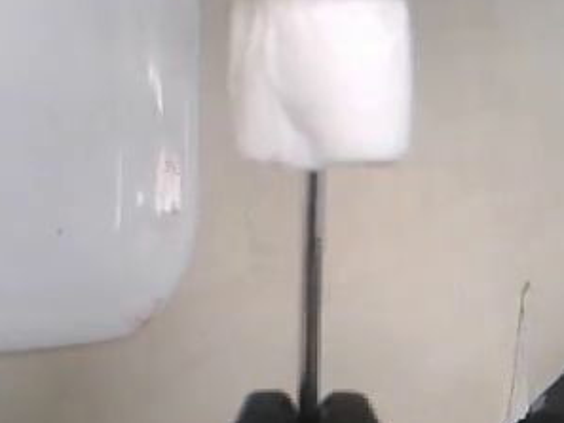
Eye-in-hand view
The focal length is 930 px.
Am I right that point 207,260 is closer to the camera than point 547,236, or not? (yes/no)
Yes.
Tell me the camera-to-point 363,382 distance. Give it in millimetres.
323 millimeters.
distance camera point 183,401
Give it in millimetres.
245 millimeters.
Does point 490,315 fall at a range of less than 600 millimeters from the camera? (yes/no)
Yes.
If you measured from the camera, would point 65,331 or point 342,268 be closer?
Point 65,331.
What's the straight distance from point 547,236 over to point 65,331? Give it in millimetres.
335 millimeters.
